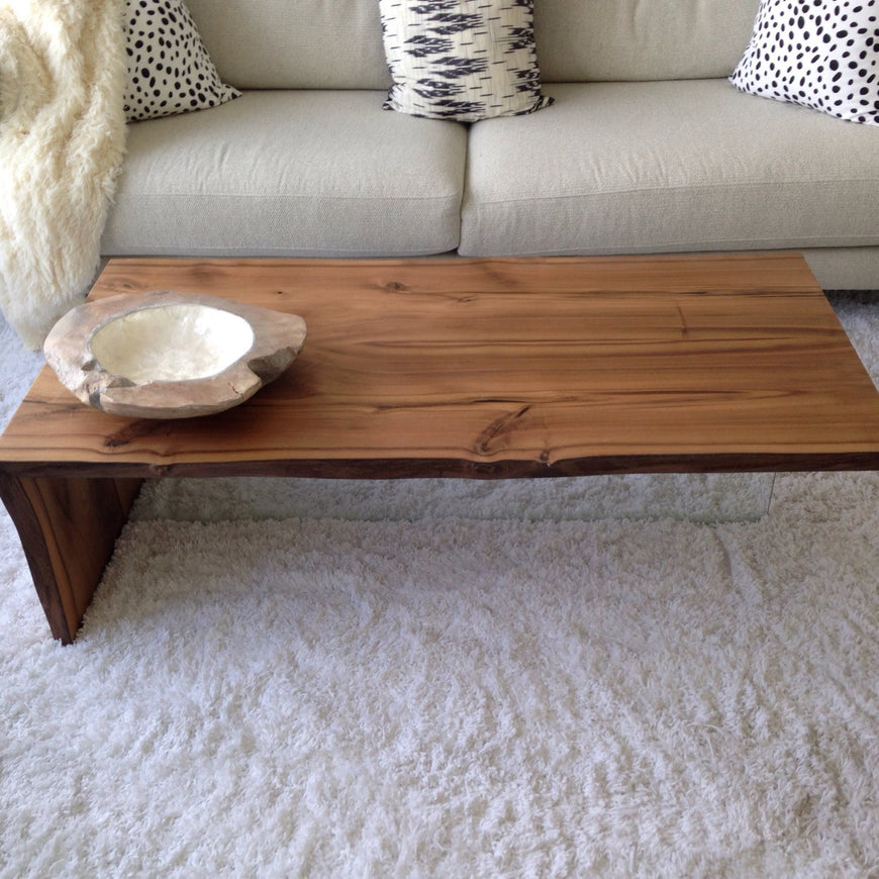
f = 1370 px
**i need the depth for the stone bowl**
7.3 feet

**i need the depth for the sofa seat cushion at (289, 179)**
9.0 feet

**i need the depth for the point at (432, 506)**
8.1 feet

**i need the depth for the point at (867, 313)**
9.8 feet

